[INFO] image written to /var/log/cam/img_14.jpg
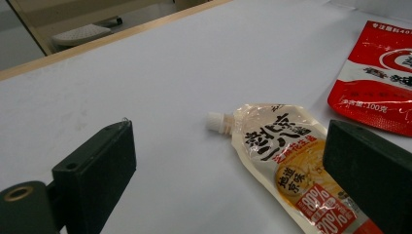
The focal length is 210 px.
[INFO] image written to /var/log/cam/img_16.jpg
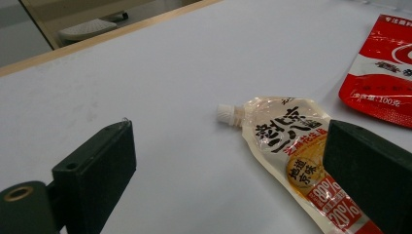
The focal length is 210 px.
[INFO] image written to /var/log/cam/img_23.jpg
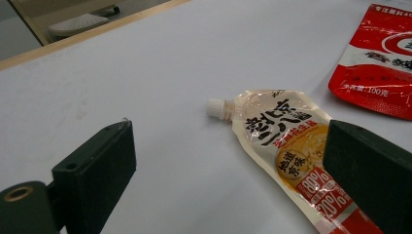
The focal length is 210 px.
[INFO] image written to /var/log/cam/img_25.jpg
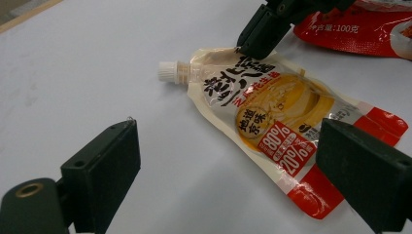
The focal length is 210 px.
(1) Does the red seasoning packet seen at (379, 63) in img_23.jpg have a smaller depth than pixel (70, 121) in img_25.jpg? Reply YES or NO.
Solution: NO
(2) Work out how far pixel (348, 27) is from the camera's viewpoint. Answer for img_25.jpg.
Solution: 17.5cm
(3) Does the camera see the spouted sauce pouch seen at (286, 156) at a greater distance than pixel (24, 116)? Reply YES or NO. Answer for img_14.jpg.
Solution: NO
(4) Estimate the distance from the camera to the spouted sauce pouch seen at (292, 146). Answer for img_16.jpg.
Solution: 17.9cm
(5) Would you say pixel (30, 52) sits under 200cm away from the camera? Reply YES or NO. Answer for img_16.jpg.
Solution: YES
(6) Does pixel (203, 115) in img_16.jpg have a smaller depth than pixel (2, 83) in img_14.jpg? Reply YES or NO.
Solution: YES
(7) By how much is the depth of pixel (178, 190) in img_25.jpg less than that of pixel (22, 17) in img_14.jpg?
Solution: 88.8cm
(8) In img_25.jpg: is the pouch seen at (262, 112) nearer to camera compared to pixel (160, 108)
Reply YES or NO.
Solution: YES
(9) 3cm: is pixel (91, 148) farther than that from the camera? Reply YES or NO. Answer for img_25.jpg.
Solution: YES
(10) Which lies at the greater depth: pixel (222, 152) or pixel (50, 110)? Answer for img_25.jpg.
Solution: pixel (50, 110)
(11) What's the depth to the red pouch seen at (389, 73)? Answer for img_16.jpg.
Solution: 23.3cm
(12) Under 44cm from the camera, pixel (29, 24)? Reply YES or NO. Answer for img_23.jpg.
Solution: NO
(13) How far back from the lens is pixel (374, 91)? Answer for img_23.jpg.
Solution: 19.9cm
